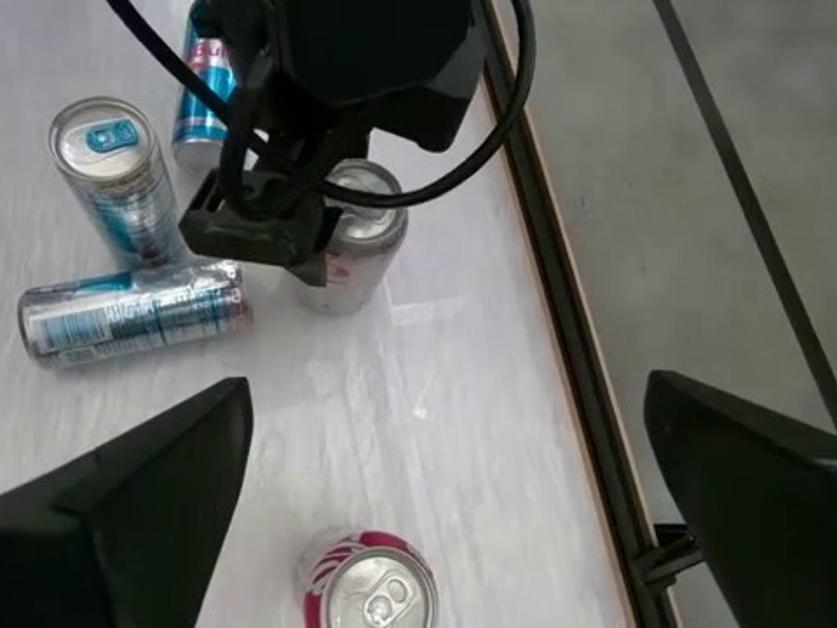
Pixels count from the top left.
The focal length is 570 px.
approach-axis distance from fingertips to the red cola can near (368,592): 10.2 centimetres
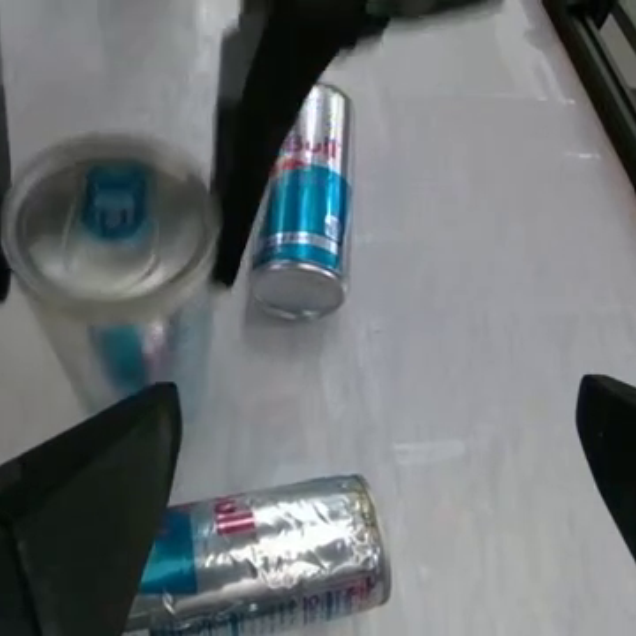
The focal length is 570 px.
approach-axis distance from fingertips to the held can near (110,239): 3.7 centimetres
